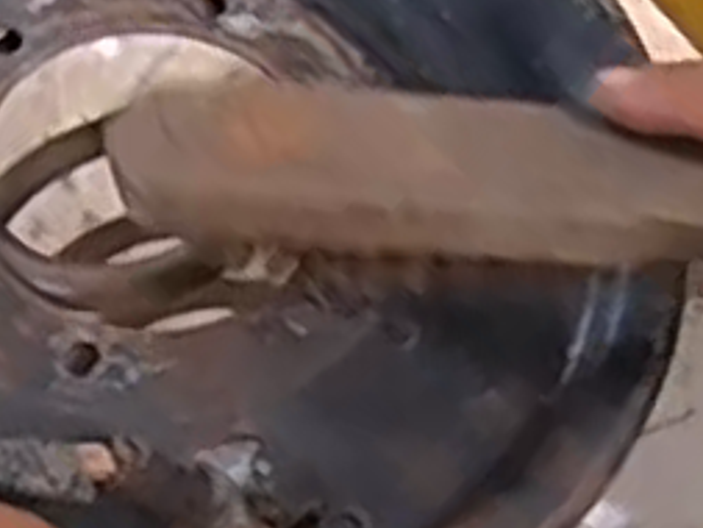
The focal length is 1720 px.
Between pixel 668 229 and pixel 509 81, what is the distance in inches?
4.87

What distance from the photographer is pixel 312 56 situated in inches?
18.61

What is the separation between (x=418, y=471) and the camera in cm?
41.6

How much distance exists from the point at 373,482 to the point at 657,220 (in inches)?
3.68

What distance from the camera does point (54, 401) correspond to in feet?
1.359

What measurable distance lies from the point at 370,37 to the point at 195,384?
0.418ft

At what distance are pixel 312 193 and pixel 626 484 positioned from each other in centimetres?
38.9

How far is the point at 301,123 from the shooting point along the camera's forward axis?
1.263 ft

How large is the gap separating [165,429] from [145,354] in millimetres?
20

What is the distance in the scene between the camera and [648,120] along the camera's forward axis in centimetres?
38.0

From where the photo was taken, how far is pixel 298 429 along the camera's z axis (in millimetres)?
415

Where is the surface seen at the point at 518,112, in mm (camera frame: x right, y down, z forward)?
(37, -34, 389)

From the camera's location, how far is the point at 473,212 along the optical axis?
37.9 centimetres

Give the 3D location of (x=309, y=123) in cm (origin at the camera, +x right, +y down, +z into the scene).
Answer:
(-0.9, -3.1, 38.5)

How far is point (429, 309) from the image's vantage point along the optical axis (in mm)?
431

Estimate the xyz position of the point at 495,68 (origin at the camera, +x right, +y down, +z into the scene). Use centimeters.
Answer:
(4.0, -5.5, 49.1)

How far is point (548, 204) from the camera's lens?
1.244 feet
